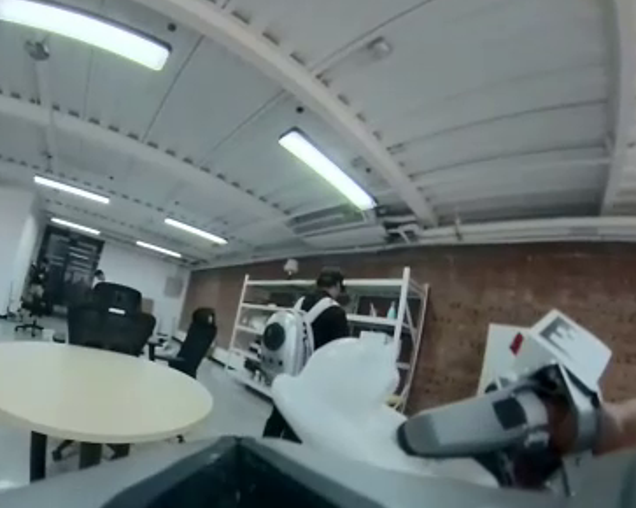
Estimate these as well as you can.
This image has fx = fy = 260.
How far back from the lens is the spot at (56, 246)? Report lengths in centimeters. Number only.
332.4
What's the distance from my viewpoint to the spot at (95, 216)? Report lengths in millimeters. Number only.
3854
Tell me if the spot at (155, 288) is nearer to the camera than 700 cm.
yes
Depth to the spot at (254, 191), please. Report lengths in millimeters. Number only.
3506
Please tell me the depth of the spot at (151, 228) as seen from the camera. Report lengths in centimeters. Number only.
438.4
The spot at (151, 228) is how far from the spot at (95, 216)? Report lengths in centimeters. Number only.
113.4
